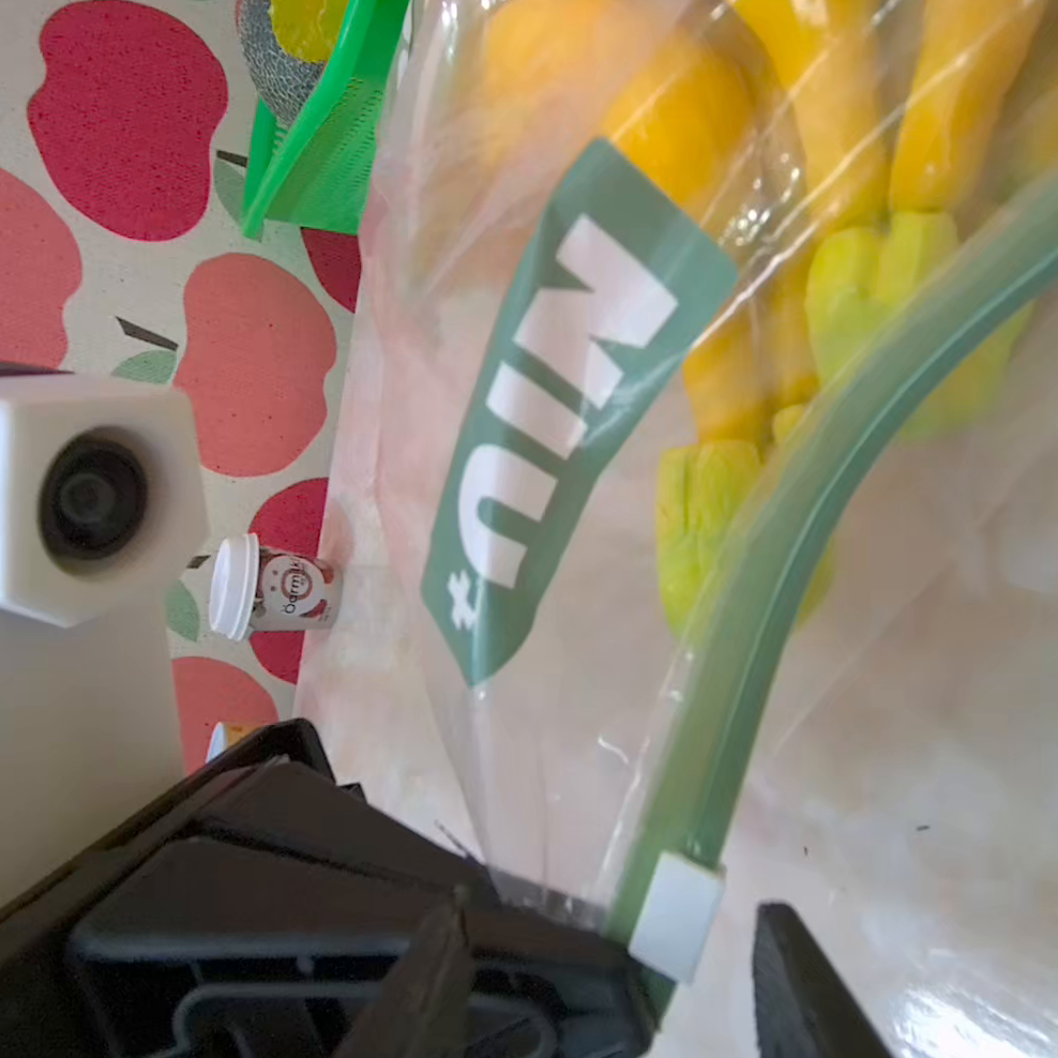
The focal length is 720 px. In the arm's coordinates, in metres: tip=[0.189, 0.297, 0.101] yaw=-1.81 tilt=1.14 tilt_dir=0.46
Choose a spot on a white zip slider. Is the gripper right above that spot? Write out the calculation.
White zip slider: pixel (676, 917)
Spot straight below the gripper: (600, 957)
Gap right in the picture ≈ 0.009 m
Gap up in the picture ≈ 0.005 m
Picture right, in the arm's axes = (cos(yaw), sin(yaw)) = (cos(-1.81), sin(-1.81)) = (-0.237, -0.972)
Picture up, in the arm's axes = (-sin(yaw), cos(yaw)) = (0.972, -0.237)
Move = gap right × picture right + gap up × picture up = 0.009 × (-0.237, -0.972) + 0.005 × (0.972, -0.237) = (0.003, -0.010) m
Goal = tip + move = (0.189, 0.297) + (0.003, -0.010) = (0.192, 0.287) m
Length of the move = √(0.003² + (-0.010)²) = 0.010 m
Lined up (within 0.02 m)? 0.010 < 0.02, so yes
